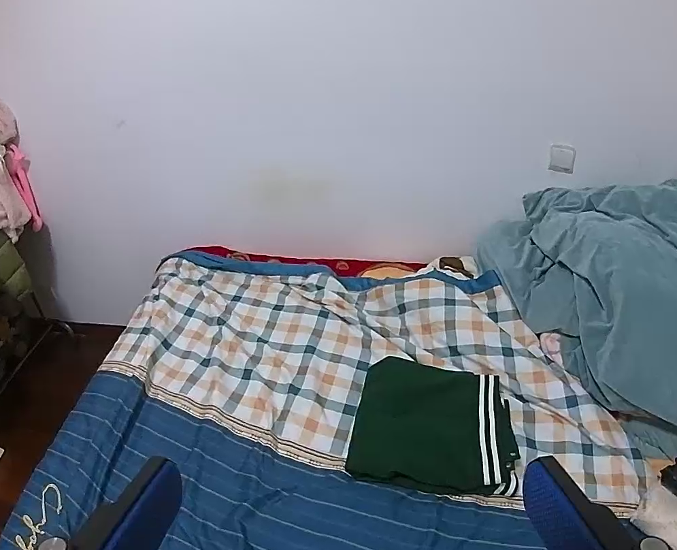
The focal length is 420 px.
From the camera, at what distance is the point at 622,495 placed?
59.7cm

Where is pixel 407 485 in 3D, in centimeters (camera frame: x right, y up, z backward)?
(12.4, -37.2, -67.2)

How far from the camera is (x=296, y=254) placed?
1.370m

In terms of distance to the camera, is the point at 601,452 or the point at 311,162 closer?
the point at 601,452

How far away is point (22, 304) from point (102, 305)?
18.95 inches

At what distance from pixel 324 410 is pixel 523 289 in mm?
557

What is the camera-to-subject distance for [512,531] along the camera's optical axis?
58.4cm

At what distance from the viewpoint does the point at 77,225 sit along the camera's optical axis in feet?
4.835

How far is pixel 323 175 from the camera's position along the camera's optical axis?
3.966 feet

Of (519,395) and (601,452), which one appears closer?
(601,452)

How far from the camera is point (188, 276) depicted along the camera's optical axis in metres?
1.241

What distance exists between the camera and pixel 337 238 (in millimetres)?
1312

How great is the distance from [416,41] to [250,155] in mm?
581

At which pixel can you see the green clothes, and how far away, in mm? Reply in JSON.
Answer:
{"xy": [432, 423], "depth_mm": 727}

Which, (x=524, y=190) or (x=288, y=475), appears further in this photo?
(x=524, y=190)

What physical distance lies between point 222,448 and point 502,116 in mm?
1051

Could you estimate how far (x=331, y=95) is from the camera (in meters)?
1.078

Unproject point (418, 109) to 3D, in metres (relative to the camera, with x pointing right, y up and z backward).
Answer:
(0.208, 0.450, -1.053)
